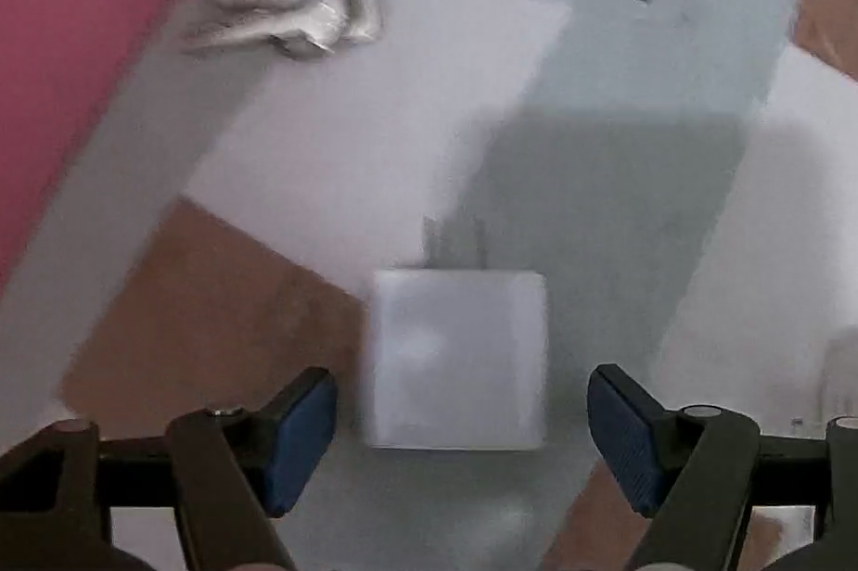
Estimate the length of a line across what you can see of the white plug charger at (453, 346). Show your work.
True size ~ 3.6 cm
Edge pixels: (453, 270), (453, 450)
Size in pixels = 450 - 270 = 180 px
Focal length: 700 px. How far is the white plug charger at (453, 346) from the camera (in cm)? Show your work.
Distance = focal length * true size / size in pixels = 700 * 3.6 / 180 = 14.0 cm
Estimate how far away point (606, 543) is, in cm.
17.0
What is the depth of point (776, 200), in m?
0.20
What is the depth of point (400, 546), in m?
0.17
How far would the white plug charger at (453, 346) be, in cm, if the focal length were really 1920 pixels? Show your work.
Distance = focal length * true size / size in pixels = 1920 * 3.6 / 180 = 38.4 cm
